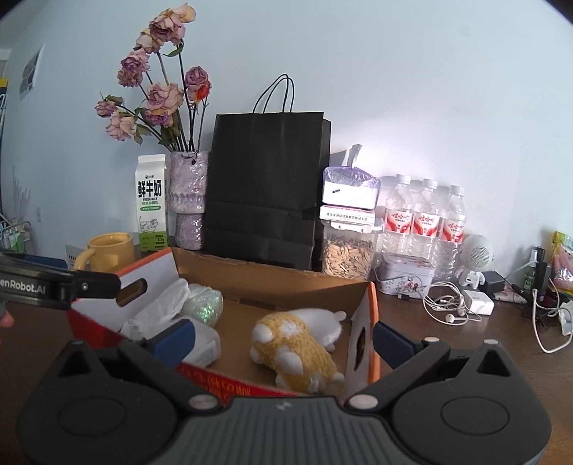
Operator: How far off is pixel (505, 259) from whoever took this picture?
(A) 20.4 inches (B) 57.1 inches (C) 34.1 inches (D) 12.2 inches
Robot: (A)
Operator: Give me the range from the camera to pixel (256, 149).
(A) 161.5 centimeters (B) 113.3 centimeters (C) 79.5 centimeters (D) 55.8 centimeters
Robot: (D)
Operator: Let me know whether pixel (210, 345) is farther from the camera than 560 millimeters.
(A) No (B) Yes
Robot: (A)
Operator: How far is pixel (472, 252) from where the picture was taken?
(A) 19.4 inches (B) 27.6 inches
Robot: (A)
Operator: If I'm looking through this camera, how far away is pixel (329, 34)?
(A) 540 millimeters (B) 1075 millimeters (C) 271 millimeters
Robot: (A)
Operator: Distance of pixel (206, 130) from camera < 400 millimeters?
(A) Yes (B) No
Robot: (B)
